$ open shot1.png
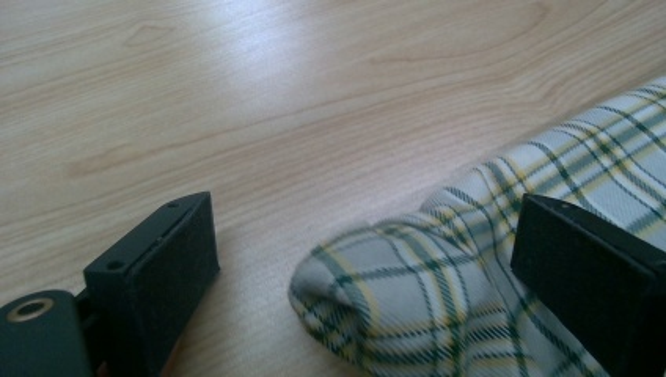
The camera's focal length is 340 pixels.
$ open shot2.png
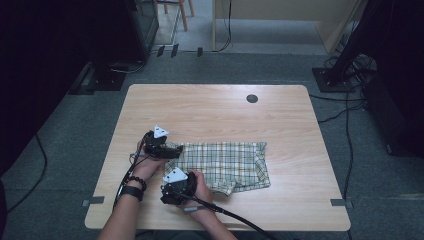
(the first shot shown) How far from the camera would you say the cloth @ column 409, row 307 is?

approximately 7.1 centimeters

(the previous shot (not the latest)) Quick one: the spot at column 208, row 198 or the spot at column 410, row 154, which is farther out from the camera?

the spot at column 410, row 154

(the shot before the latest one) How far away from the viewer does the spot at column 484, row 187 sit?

approximately 10.6 centimeters

